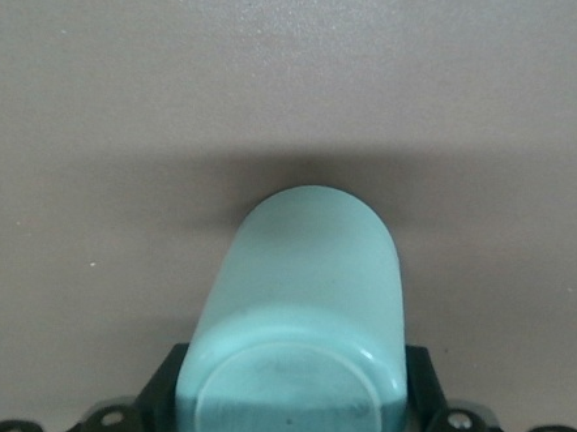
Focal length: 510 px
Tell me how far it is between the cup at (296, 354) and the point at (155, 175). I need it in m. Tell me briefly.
About 0.10 meters, straight-line.
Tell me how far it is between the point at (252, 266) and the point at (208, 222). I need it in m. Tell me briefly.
About 0.06 meters, straight-line.
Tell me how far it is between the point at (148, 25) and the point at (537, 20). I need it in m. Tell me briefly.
About 0.14 meters, straight-line.
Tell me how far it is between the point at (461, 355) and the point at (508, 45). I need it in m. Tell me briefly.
About 0.12 meters, straight-line.
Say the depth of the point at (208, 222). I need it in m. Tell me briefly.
The depth is 0.20 meters.
